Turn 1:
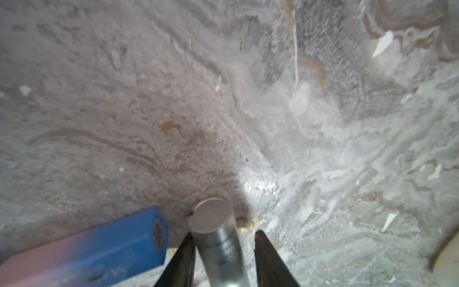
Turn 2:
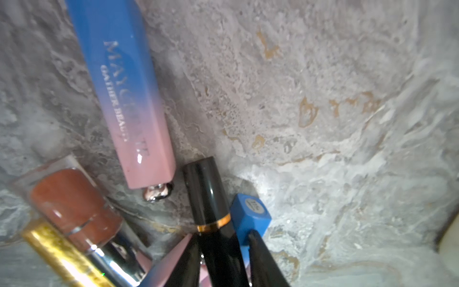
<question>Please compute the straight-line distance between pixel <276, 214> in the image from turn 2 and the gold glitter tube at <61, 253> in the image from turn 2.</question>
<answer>roughly 12.3 cm</answer>
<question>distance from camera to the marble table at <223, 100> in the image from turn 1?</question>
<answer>Close to 7.3 cm.</answer>
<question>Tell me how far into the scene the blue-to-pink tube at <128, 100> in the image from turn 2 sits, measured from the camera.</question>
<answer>About 6.1 cm from the camera.</answer>
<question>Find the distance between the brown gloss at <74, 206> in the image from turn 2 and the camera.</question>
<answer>Close to 7.4 cm.</answer>
